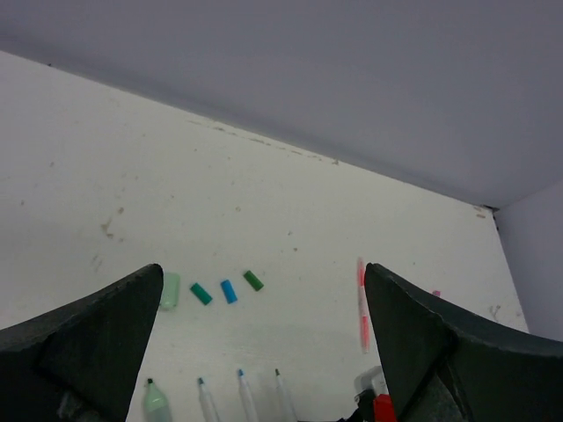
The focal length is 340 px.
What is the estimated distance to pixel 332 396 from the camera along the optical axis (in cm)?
45.8

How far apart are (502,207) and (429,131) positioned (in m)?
0.39

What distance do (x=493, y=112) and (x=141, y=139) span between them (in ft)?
1.91

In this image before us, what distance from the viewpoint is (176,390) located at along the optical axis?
38.4 cm

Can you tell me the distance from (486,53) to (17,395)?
60.5 centimetres

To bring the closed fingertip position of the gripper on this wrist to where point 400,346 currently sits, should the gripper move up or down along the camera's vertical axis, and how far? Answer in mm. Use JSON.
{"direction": "down", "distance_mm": 18}

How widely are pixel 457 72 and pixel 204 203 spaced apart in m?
0.43

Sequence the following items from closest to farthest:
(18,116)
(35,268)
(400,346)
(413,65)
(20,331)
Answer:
(20,331)
(400,346)
(35,268)
(18,116)
(413,65)

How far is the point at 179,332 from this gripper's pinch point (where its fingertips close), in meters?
0.31

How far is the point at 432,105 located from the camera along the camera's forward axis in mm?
574

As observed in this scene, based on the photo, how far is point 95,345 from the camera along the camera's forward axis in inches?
3.60

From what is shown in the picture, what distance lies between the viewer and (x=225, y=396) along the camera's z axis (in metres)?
0.40

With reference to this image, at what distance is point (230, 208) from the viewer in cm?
52.0

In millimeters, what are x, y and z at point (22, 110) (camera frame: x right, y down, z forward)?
(-351, -137, 451)

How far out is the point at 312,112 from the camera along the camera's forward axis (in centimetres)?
59.3

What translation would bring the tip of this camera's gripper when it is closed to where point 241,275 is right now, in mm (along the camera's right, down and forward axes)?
(-55, 62, 332)

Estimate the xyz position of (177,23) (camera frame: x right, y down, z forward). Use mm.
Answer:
(-148, -256, 458)

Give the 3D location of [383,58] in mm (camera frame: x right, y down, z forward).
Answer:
(142, -228, 500)

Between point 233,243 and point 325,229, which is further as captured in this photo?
point 325,229

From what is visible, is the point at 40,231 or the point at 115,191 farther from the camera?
the point at 115,191

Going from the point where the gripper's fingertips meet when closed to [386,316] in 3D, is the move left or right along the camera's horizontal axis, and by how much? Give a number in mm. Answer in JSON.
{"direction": "right", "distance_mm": 44}

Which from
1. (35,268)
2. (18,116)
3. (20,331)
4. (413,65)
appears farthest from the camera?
(413,65)

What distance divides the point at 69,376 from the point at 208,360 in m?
0.36

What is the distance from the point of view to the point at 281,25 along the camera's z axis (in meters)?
0.46

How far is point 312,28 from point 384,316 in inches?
17.51

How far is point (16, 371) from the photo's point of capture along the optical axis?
0.06m

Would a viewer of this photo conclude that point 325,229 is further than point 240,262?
Yes
